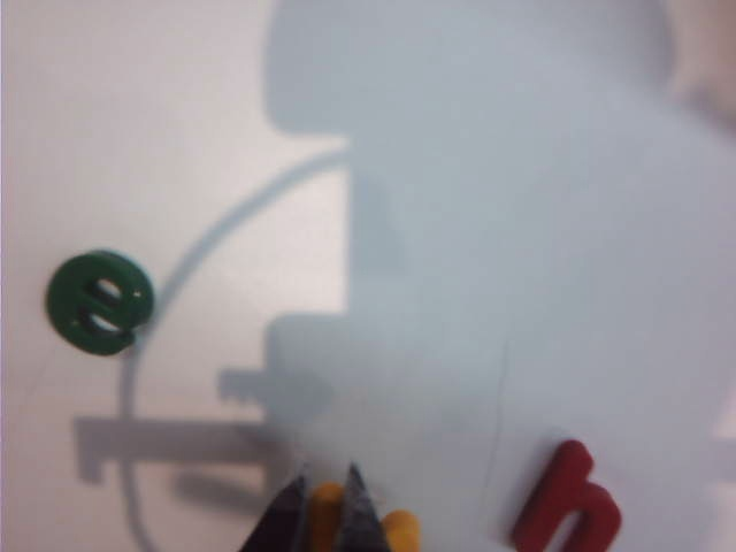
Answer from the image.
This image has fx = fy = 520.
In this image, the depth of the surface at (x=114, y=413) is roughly 13.0 cm.
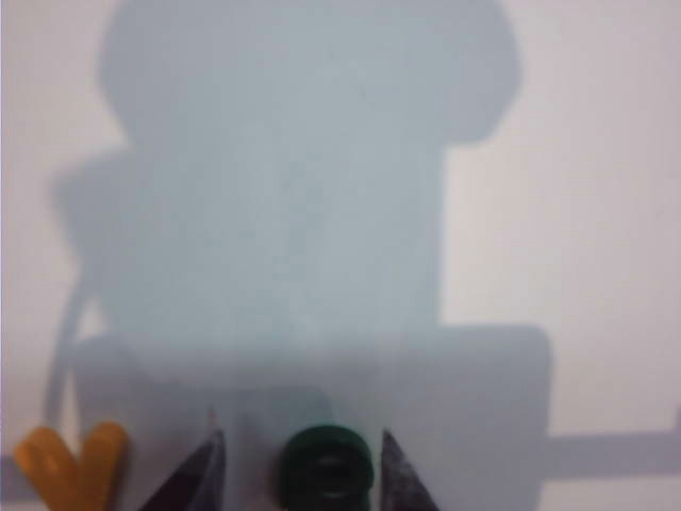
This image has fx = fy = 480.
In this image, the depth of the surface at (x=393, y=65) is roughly 9.9 cm.
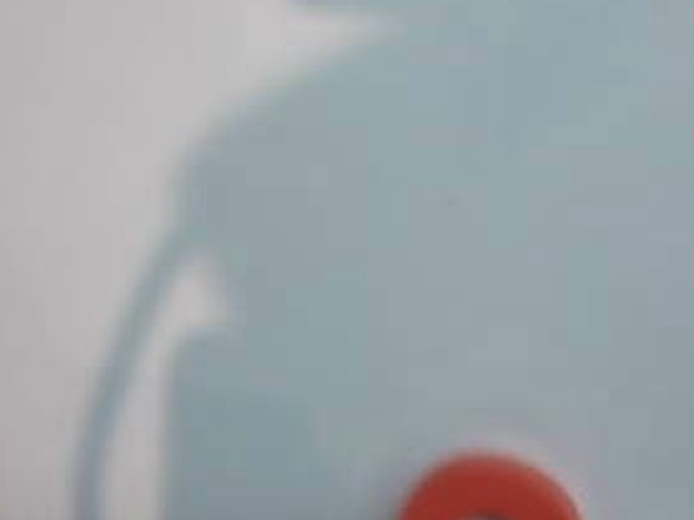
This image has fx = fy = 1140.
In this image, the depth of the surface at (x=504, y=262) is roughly 14.0 cm.
